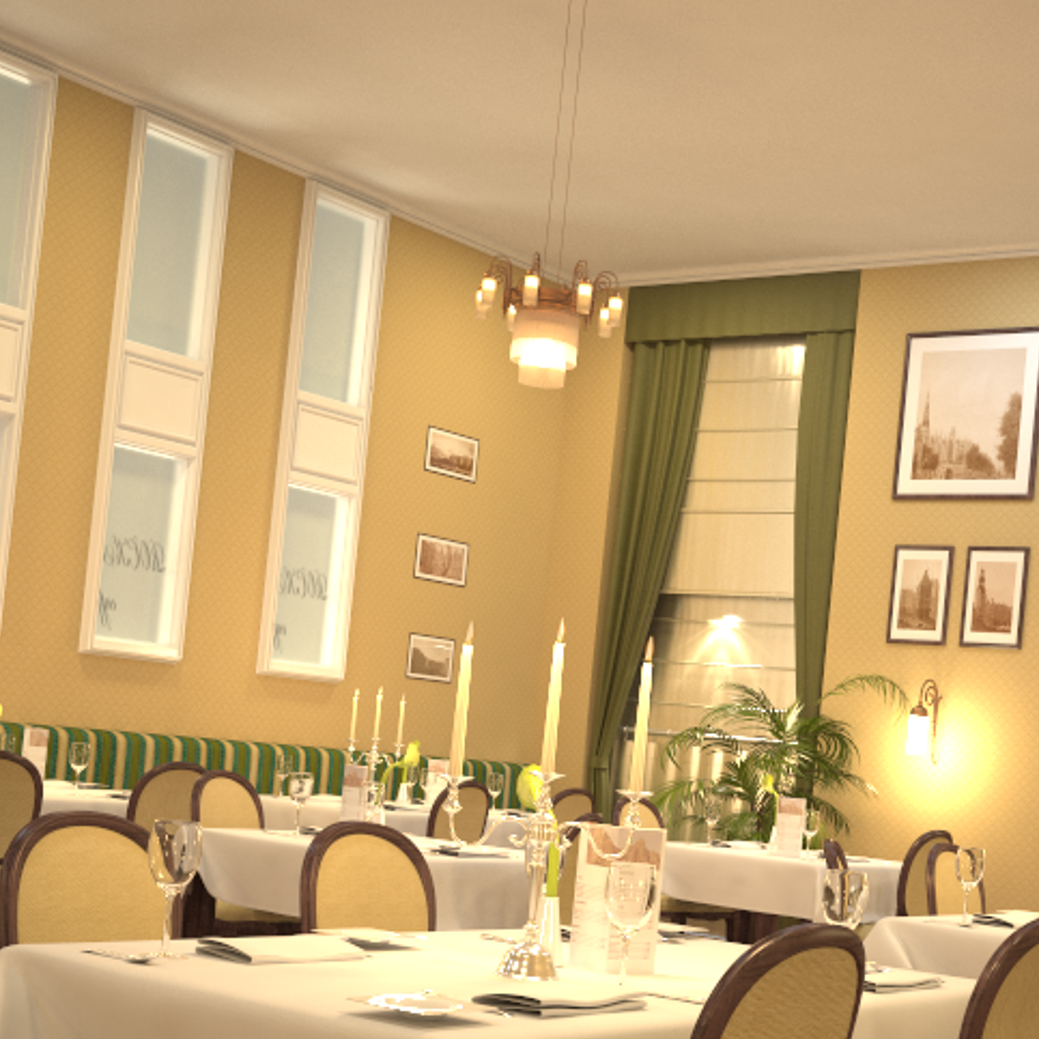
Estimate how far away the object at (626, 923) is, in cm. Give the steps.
Edges: (625, 861), (625, 976)
Real span ≈ 19.5 cm
Span in the image = 976 − 861 = 115 px
Focal length ≈ 1910 px
Distance from the camera = focal length × real span ÷ span in the image = 1910 × 19.5 ÷ 115 = 323.9 cm
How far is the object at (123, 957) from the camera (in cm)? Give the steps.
Edges: (84, 950), (154, 960)
Real span ≈ 11.6 cm
Span in the image = √((154 − 84)² + (960 − 950)²) = 71 px
Distance from the camera = focal length × real span ÷ span in the image = 1910 × 11.6 ÷ 71 = 312.1 cm
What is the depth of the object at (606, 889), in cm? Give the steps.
Edges: (621, 826), (611, 974)
Real span ≈ 28.1 cm
Span in the image = √((621 − 611)² + (974 − 826)²) = 148 px
Distance from the camera = focal length × real span ÷ span in the image = 1910 × 28.1 ÷ 148 = 362.6 cm
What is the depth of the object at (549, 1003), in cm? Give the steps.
Edges: (474, 1003), (644, 1002)
Real span ≈ 27.1 cm
Span in the image = √((644 − 474)² + (1003 − 1002)²) = 170 px
Distance from the camera = focal length × real span ÷ span in the image = 1910 × 27.1 ÷ 170 = 304.5 cm
